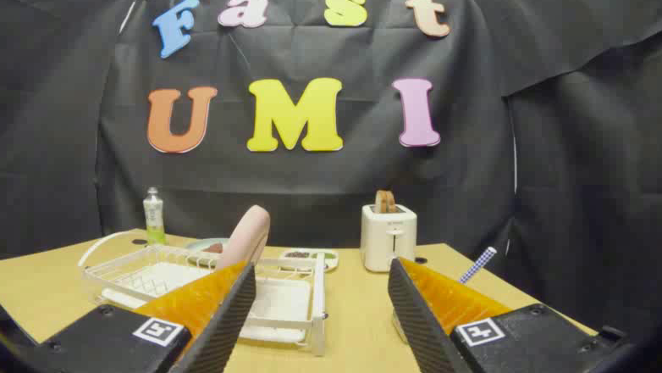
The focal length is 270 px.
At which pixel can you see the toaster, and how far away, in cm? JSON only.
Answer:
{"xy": [388, 236], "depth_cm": 62.1}

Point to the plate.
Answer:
(245, 238)

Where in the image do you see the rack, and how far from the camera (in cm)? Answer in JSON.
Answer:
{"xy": [293, 312], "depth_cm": 40.6}

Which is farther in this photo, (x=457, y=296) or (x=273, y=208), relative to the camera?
(x=273, y=208)

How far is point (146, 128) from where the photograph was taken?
888 mm

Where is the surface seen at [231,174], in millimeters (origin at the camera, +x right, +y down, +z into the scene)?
(-351, -44, 920)

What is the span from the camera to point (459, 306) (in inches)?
3.59

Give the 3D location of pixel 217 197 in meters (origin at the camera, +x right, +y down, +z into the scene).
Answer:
(-0.405, 0.054, 0.917)

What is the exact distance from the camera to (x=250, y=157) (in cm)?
92.5

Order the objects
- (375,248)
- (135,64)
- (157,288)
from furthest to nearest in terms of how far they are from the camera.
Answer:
1. (135,64)
2. (375,248)
3. (157,288)

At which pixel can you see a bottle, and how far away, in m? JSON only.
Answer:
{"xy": [153, 216], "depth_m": 0.647}

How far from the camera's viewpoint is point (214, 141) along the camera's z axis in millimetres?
915

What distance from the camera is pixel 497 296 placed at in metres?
0.414

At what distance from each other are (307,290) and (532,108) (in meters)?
0.998

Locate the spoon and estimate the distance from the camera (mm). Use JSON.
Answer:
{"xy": [478, 264], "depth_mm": 321}

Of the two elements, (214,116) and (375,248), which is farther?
(214,116)

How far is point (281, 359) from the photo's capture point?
27.0cm

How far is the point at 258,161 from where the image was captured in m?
0.928

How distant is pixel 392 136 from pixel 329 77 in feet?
1.123

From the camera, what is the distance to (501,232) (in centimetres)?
93.8

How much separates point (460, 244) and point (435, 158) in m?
0.403

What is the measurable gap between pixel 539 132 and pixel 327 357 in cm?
99.8
